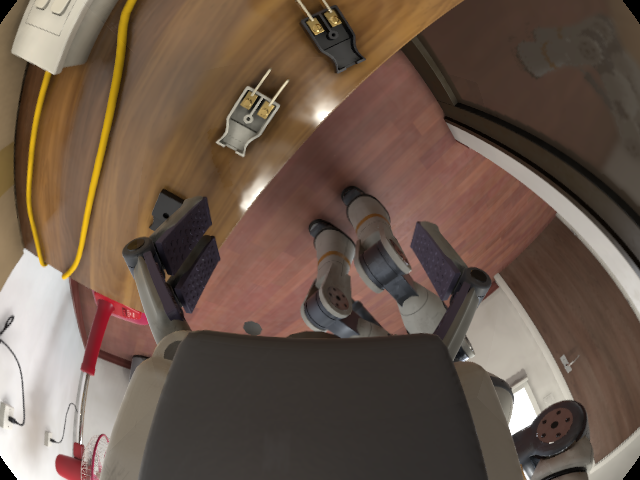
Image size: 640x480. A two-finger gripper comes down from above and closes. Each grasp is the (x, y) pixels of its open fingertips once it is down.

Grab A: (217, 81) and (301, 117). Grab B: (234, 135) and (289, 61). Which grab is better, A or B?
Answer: A

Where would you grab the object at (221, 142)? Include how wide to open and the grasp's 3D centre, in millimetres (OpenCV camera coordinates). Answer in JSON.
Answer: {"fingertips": [[222, 94], [282, 129]], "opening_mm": 47, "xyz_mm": [-43, -82, 129]}

